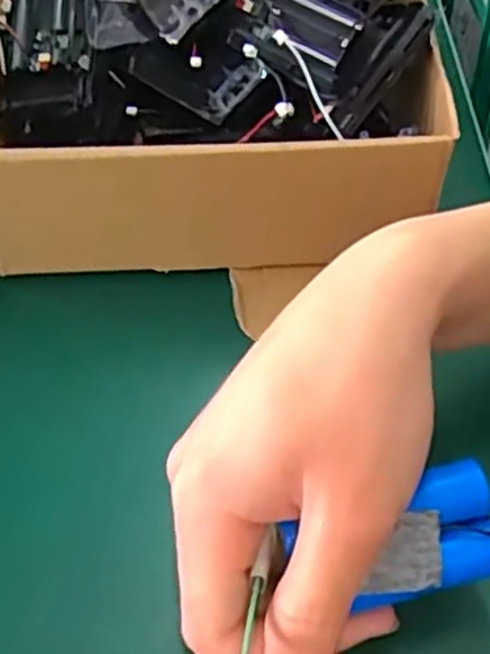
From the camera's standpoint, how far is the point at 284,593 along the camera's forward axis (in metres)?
0.218

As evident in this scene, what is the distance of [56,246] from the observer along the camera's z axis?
13.44 inches

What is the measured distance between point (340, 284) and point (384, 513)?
66 mm

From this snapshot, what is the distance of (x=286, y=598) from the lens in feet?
0.711

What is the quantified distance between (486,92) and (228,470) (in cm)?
38.8

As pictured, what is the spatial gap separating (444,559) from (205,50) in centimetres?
26.1

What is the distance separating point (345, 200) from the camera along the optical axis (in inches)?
12.62

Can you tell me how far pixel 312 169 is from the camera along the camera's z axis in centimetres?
30.7

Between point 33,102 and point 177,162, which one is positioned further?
point 33,102

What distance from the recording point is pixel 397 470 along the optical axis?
0.214m

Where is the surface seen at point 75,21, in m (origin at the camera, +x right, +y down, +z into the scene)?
(-0.081, -0.146, 0.373)

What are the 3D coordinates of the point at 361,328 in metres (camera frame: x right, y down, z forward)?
(0.033, 0.001, 0.220)

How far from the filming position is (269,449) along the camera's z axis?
0.698 ft

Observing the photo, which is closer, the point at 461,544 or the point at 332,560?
the point at 332,560

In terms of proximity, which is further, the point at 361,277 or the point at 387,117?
the point at 387,117

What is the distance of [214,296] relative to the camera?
35.0 centimetres

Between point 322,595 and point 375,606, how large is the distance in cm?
3.6

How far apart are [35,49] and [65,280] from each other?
0.116 meters

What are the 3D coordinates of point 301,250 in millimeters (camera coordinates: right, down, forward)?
(25, -34, 346)

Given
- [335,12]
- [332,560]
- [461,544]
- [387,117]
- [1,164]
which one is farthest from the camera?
[387,117]

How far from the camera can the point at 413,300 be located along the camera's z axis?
224 millimetres

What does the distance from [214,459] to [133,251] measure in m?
0.151

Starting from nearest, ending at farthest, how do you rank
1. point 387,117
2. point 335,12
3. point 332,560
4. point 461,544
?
point 332,560 < point 461,544 < point 335,12 < point 387,117
